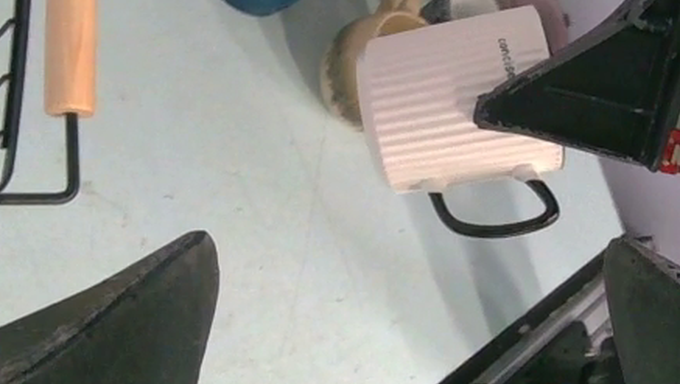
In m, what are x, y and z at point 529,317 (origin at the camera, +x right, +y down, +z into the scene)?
(0.205, 0.135, 0.703)

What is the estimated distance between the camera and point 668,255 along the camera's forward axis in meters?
0.86

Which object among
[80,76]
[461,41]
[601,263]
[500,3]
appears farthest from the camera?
[601,263]

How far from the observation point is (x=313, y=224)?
566 mm

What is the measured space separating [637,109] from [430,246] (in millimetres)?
362

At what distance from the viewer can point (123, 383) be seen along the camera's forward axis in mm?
107

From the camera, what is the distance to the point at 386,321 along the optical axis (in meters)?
0.59

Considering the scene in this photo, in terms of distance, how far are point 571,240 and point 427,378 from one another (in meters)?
0.28

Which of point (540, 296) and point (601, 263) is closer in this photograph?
point (540, 296)

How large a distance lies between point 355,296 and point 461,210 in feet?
0.53

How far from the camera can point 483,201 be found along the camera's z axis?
0.69 metres

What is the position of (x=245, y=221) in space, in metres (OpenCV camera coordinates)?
(-0.071, 0.023, 0.530)

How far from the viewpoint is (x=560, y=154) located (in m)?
0.32

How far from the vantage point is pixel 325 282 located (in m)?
0.56

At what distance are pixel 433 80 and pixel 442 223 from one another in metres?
0.32

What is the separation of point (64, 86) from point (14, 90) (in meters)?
0.05

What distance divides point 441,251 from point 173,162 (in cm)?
27.2

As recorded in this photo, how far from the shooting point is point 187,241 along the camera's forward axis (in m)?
0.14

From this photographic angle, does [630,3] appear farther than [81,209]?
No

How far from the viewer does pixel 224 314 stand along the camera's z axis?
50.6 cm

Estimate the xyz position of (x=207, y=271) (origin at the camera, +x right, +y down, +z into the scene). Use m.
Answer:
(-0.028, 0.017, 0.147)

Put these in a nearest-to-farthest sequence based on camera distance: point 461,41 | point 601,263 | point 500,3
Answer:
point 461,41 < point 500,3 < point 601,263

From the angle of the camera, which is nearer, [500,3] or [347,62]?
[347,62]
